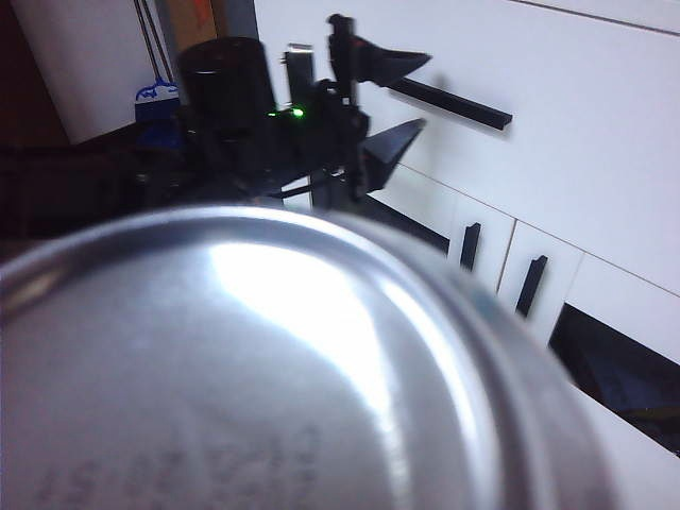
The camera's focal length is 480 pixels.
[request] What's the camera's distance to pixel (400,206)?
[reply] Roughly 0.608 m.
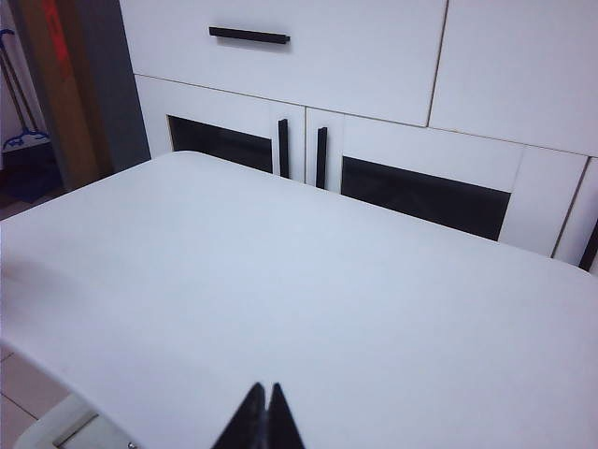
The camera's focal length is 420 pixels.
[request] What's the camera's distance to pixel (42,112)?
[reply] Roughly 1.876 m.
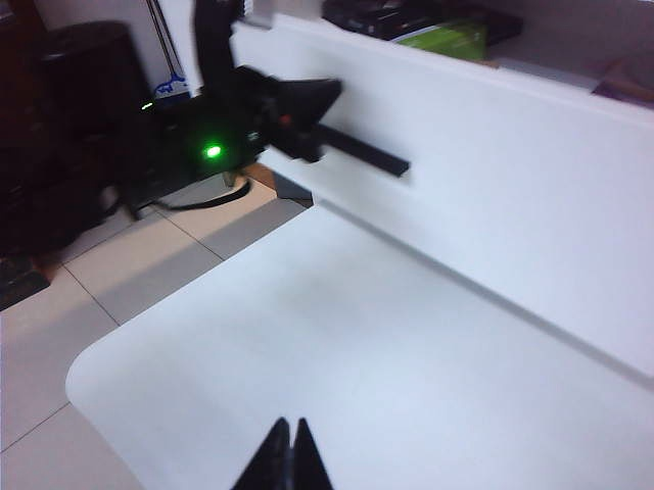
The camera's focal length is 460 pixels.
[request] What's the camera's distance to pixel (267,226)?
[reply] Roughly 1.926 m.
